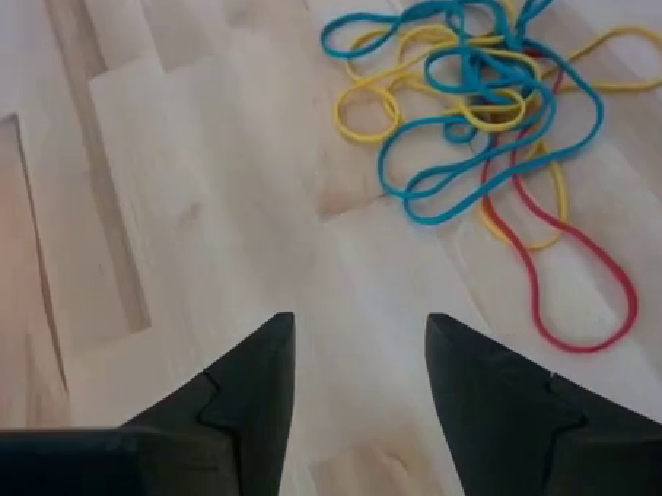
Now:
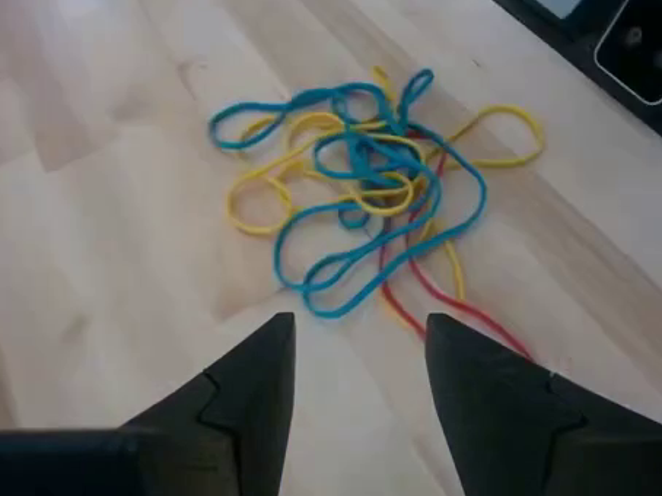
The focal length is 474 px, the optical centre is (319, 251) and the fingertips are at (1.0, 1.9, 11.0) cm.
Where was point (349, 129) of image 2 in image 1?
[463, 43]
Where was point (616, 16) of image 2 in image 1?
out of view
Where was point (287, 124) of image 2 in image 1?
[399, 36]
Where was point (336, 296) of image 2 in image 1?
[436, 205]
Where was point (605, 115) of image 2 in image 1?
out of view
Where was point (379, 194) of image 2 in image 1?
[489, 110]
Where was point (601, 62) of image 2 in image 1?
out of view
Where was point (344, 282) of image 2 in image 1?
[445, 193]
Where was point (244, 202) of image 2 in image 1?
[352, 109]
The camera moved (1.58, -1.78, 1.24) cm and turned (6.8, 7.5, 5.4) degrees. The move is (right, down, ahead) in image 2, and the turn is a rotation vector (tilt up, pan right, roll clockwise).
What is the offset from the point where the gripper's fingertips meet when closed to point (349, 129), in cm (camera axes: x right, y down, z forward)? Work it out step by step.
Same point in image 1: (463, 43)
Lens distortion: small
Corrected for the turn = (463, 43) rotated by (-6.8, -7.5, -5.4) degrees = (377, 103)
Parallax in x = 377 - 349 = 28 px
Pixels from centre = 377 - 319 = 58 px
Depth = (focal length * move right - pixels from centre * move ahead) / parallax = (474 * 1.58 - 58 * 1.24) / 28 = (748.92 - 71.92) / 28 = 677 / 28 = 24.2 cm
Right of the camera = (x - centre x) * depth / focal length = (349 - 319) * 24.2 / 474 = 1.5 cm
Down from the camera = (y - centre y) * depth / focal length = (129 - 251) * 24.2 / 474 = -6.2 cm
From the fingertips = (right, down, depth) - fingertips = (1.5, -6.2, 24.2) - (1.0, 1.9, 11.0) = (0.5, -8.1, 13.2) cm
Is that point where the fingertips would close? no
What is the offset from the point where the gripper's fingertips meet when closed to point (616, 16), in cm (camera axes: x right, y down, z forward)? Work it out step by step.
Same point in image 1: out of view, so can't triangulate
Depth by eye ≈ 22.0 cm
Right of the camera ≈ 14.0 cm
Down from the camera ≈ -11.0 cm
From the fingertips = (right, down, depth) - fingertips = (14.0, -11.0, 22.0) - (1.0, 1.9, 11.0) = (13.0, -12.9, 11.0) cm
Is that point where the fingertips would close? no
